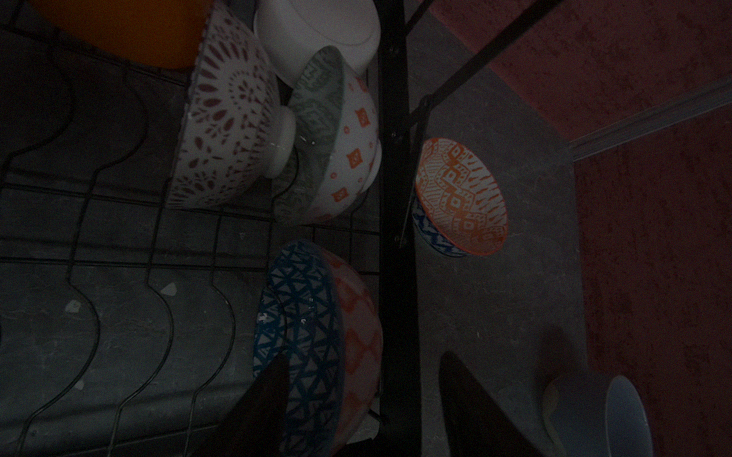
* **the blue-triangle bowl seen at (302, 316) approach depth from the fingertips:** 9 cm
